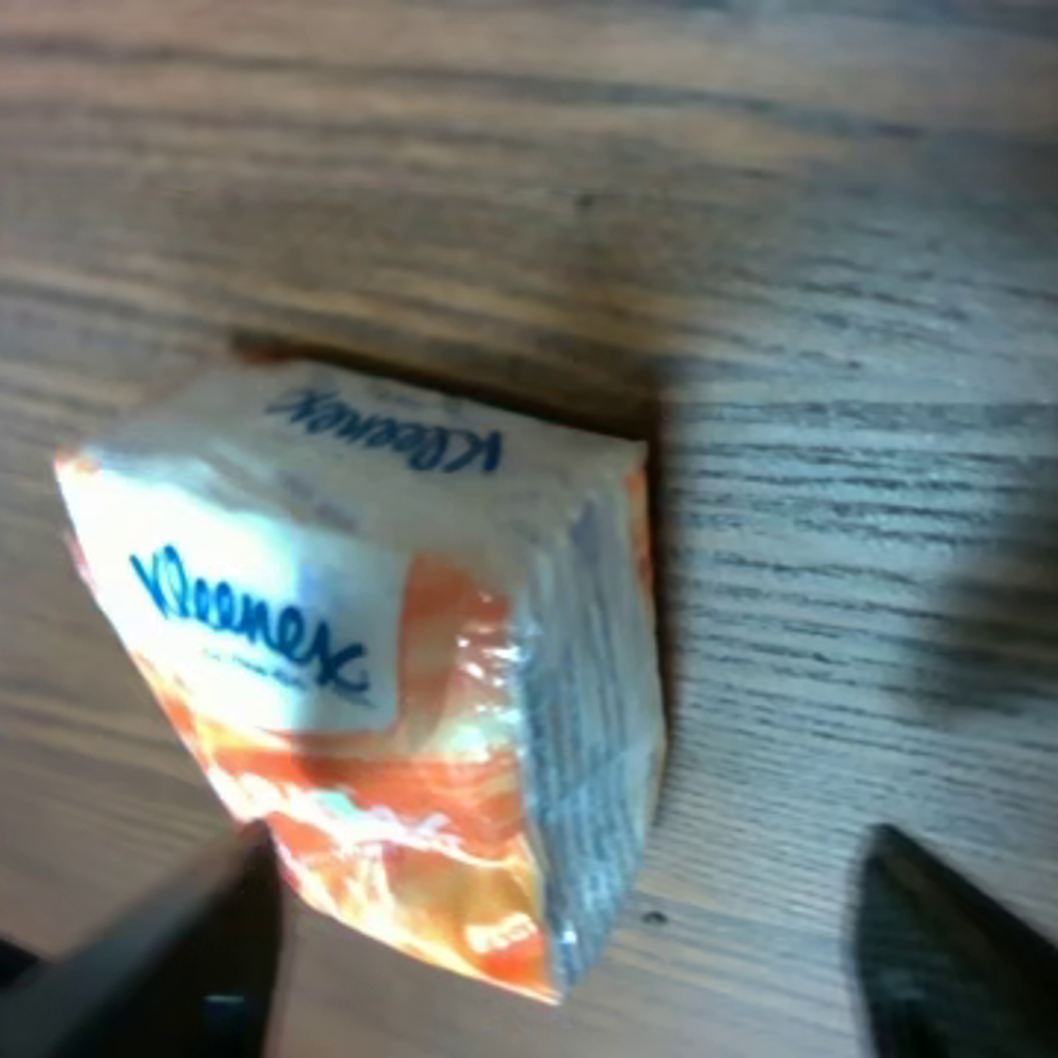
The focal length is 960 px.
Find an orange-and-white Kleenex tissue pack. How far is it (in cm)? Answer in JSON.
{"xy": [368, 542], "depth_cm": 7.6}
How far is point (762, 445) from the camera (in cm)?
8.8
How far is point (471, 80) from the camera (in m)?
0.077
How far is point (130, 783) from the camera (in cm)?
20.6
